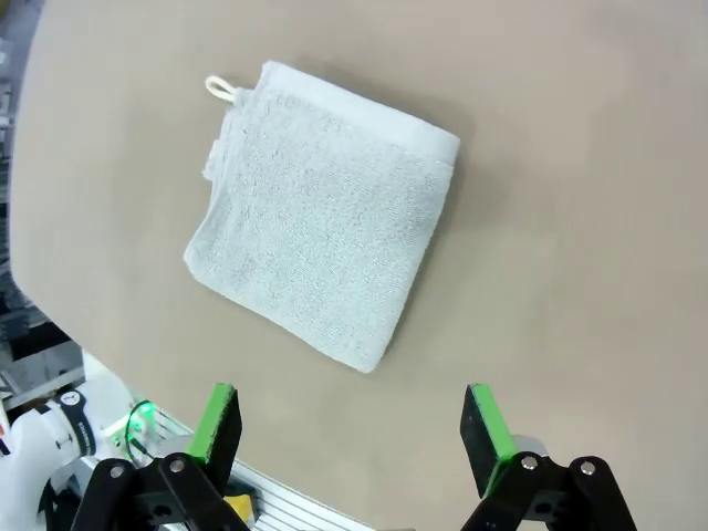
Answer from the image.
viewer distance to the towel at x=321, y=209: 10.1 inches
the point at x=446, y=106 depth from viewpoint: 9.5 inches
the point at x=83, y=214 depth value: 16.1 inches
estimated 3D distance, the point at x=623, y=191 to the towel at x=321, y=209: 7.7 inches
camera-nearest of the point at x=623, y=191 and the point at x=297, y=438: the point at x=623, y=191
